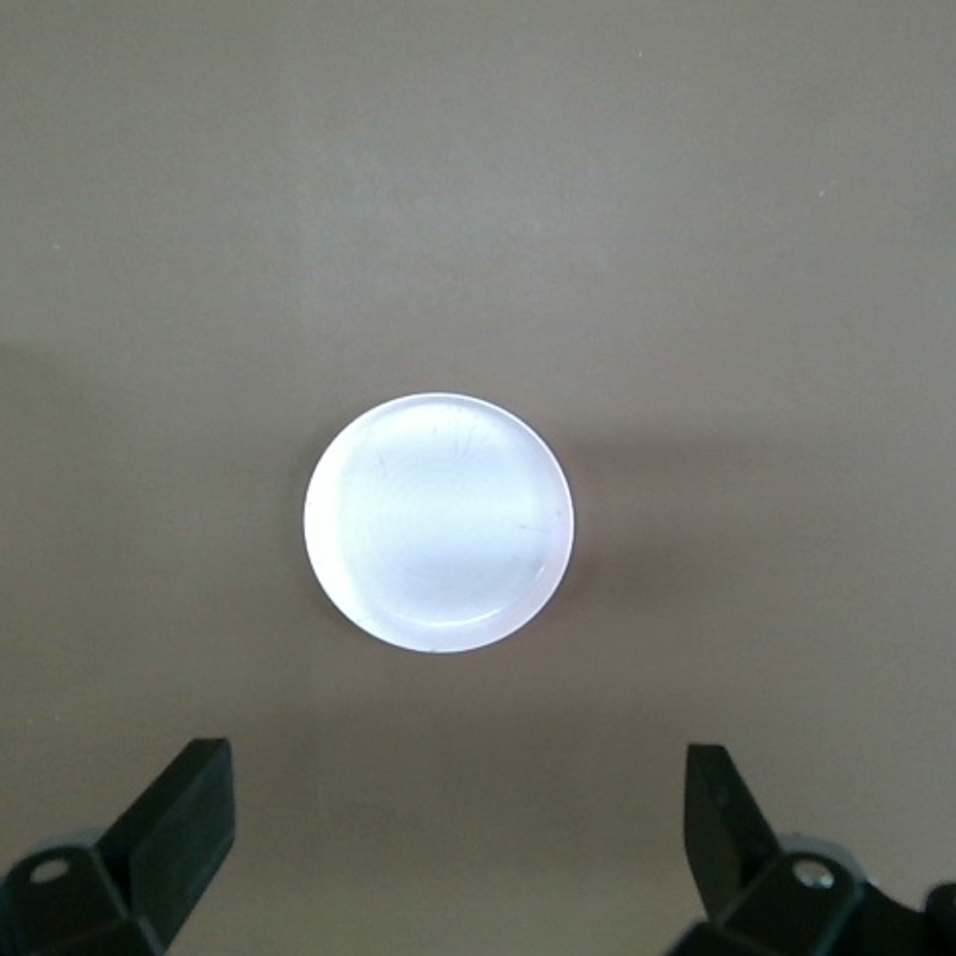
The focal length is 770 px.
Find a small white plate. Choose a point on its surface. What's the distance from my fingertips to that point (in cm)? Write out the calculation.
Where the fingertips would meet: pixel (468, 762), depth ≈ 16.4 cm
Small white plate: pixel (441, 522), depth ≈ 54.6 cm
Forward = object depth - fingertip depth = 54.6 - 16.4 = 38.2 cm
Right of the fingertips ≈ -4.4 cm
Down from the fingertips ≈ -3.1 cm
Distance = √(forward² + right² + down²) = √(38.2² + (-4.4)² + (-3.1)²) = 38.6 cm
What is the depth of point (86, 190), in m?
0.494
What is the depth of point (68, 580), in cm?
54.9
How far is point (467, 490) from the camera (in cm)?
54.2
